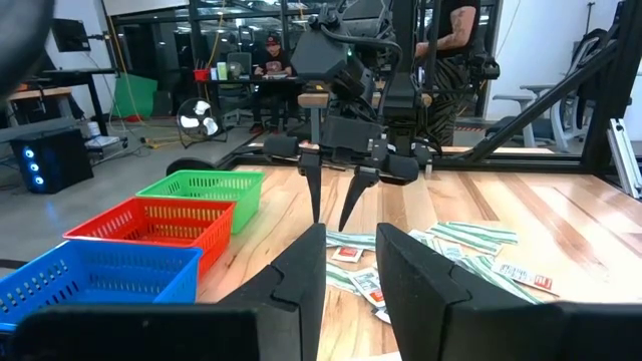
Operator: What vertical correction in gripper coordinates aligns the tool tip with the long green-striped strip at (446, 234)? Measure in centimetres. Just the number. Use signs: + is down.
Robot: 15.5
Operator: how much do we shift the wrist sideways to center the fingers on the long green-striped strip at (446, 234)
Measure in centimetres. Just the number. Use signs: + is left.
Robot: -15.3
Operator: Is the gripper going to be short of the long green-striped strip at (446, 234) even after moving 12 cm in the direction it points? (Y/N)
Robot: Y.
